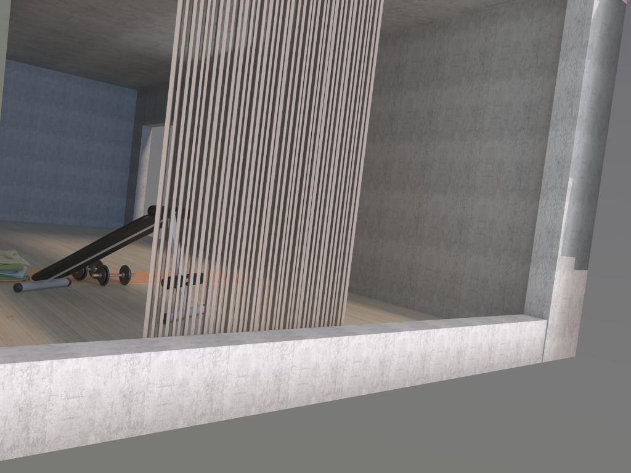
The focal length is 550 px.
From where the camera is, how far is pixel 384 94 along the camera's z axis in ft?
18.7

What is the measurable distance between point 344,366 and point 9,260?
10.1 ft

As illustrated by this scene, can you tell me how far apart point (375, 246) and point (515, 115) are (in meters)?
1.89

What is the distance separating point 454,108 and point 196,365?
148 inches

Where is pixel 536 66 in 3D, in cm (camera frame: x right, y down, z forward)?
(179, -138, 443)

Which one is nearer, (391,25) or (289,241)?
(289,241)

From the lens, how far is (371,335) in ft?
8.98

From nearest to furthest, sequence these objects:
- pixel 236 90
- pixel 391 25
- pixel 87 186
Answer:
1. pixel 236 90
2. pixel 391 25
3. pixel 87 186

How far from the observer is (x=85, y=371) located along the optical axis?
1846mm

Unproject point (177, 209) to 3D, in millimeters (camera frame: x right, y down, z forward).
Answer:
(-961, -186, 3796)

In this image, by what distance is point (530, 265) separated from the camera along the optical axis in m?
4.02

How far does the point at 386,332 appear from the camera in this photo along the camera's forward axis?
282cm

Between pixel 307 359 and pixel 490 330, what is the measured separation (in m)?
1.49

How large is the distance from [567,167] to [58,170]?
9054 mm

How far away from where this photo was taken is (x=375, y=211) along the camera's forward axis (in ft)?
18.7

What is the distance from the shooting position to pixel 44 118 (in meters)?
9.84

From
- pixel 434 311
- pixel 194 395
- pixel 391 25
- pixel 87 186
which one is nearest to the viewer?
pixel 194 395

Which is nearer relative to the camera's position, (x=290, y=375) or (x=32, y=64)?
(x=290, y=375)

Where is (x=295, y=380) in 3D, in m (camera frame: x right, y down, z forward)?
(-0.09, 0.64, 2.45)

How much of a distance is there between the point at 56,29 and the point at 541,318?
6784 mm

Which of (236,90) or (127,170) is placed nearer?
(236,90)

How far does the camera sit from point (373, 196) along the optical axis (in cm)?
573

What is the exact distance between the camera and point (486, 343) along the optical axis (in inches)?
135
